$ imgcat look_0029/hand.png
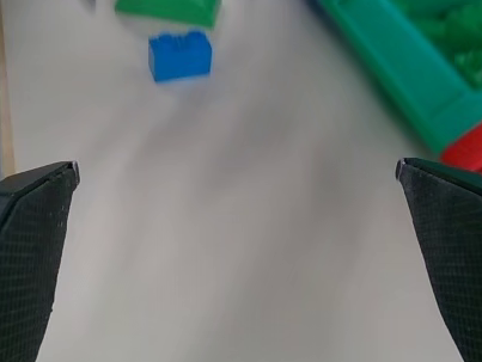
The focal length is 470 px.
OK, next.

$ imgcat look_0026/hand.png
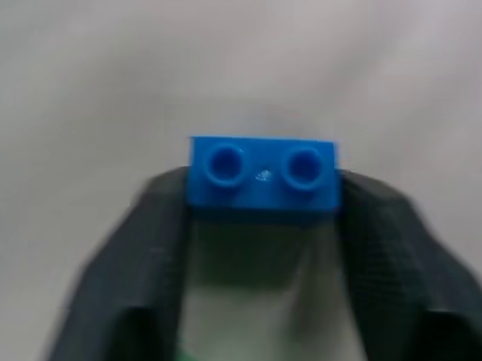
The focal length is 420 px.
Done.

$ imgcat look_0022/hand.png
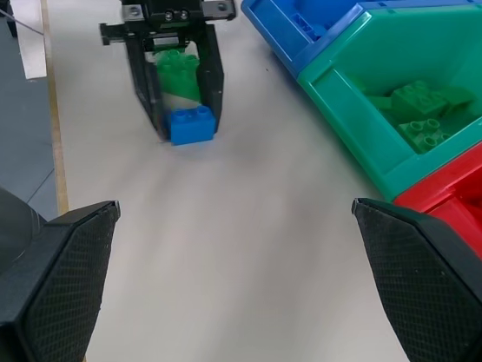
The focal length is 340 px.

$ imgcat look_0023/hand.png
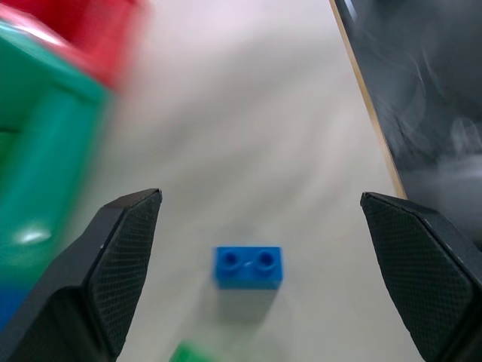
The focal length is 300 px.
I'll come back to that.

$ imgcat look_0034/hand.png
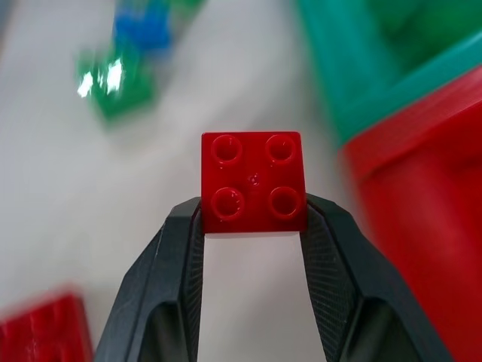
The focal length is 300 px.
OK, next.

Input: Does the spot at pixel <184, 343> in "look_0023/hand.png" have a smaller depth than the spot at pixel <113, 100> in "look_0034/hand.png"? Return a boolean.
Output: true
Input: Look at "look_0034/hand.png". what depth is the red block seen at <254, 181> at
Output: 92 mm
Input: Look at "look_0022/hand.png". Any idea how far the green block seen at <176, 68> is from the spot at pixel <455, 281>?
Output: 243 mm
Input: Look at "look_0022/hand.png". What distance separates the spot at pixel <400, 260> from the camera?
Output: 81 mm
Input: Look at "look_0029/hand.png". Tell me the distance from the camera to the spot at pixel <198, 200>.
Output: 215 mm
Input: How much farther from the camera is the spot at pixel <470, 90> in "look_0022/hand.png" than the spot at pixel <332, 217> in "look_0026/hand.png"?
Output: 202 mm
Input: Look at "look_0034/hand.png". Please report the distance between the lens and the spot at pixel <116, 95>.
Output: 169 mm
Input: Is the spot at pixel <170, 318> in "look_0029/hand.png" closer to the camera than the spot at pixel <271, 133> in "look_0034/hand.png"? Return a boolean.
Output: false
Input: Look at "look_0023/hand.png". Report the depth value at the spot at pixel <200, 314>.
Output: 149 mm
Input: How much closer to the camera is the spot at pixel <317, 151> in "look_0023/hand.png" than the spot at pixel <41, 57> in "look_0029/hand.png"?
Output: 48 mm
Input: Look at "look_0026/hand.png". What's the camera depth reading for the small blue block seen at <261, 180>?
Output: 92 mm
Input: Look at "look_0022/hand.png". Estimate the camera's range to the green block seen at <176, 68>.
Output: 263 mm
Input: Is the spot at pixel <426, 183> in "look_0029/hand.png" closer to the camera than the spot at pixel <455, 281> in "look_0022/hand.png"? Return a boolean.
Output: false
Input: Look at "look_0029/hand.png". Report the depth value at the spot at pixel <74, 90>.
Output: 245 mm
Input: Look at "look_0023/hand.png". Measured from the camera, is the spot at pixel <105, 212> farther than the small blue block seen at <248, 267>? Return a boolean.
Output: false
